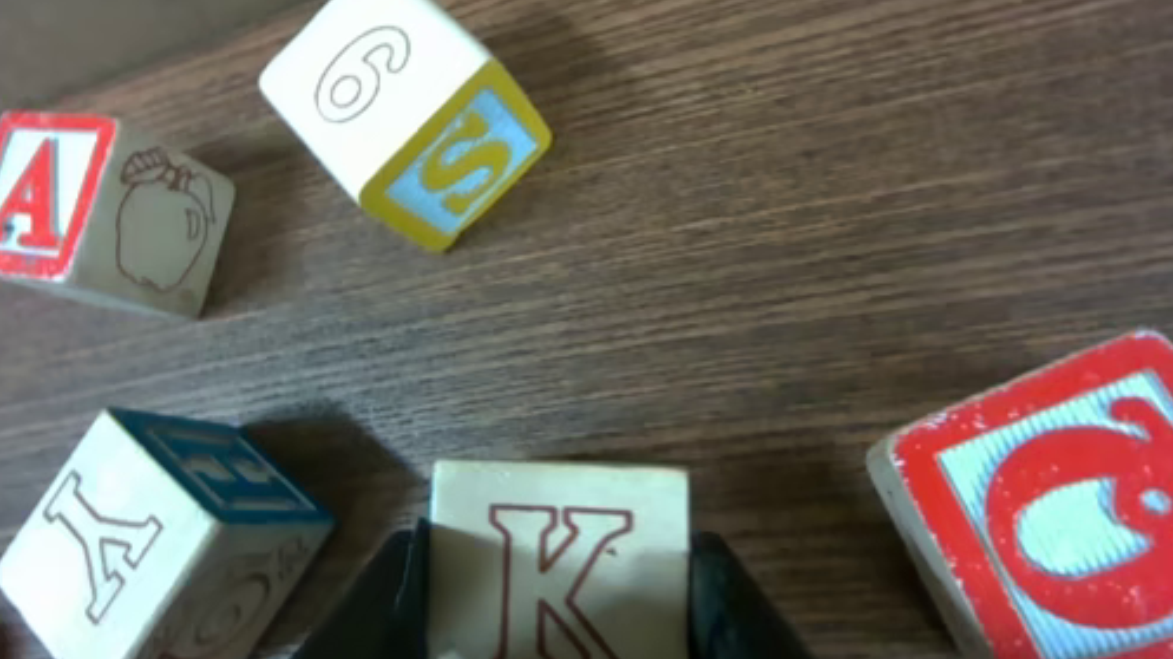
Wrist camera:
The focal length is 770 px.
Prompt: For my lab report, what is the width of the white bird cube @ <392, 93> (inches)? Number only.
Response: 1.1

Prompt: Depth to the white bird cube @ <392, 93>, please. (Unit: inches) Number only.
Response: 4.5

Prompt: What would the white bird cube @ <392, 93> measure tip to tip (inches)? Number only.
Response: 1.6

